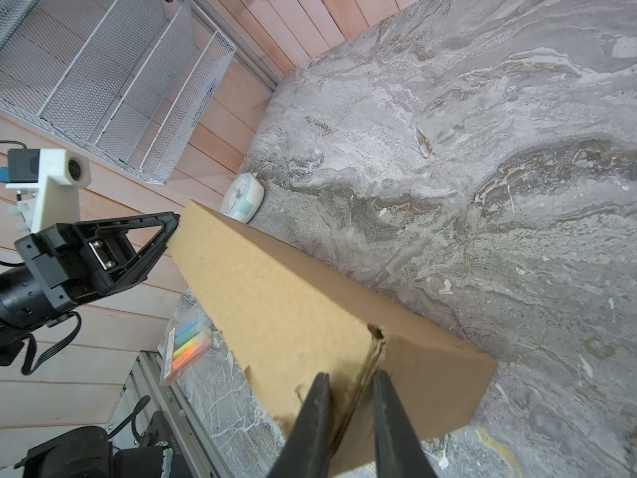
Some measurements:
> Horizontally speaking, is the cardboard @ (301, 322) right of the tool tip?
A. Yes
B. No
B. No
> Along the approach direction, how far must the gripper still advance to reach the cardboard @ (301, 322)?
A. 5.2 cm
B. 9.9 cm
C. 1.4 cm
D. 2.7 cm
D. 2.7 cm
